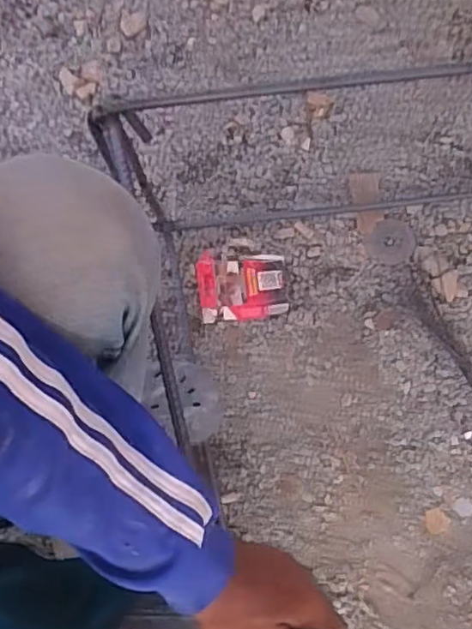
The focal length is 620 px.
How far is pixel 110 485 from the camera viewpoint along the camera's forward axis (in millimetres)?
358

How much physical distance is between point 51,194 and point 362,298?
513mm

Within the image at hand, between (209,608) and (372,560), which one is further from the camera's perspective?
(372,560)

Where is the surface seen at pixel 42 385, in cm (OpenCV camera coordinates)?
(-9.9, 3.9, 34.0)

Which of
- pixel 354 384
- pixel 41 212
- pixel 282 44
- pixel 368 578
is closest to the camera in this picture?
pixel 41 212

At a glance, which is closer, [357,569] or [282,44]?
[357,569]

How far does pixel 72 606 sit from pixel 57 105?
632 millimetres

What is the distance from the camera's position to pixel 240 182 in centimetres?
84.6

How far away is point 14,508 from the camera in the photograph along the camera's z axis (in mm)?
351

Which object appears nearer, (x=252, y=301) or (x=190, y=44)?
(x=252, y=301)

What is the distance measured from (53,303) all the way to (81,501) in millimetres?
112

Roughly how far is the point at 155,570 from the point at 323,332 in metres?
0.47

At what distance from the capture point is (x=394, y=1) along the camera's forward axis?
931 millimetres

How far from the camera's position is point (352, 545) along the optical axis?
2.333 ft

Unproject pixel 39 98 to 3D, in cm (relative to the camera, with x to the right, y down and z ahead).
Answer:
(-24.6, -27.3, 88.3)

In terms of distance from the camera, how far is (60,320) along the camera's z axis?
0.38 metres

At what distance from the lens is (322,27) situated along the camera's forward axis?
91.3 centimetres

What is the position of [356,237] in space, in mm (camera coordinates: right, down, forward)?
(162, -99, 820)

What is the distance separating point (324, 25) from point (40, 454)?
78.7 cm

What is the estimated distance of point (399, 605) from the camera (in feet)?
2.26

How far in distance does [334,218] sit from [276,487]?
1.170 ft

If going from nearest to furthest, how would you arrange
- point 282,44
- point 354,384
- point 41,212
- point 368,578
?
1. point 41,212
2. point 368,578
3. point 354,384
4. point 282,44

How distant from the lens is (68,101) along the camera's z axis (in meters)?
0.88
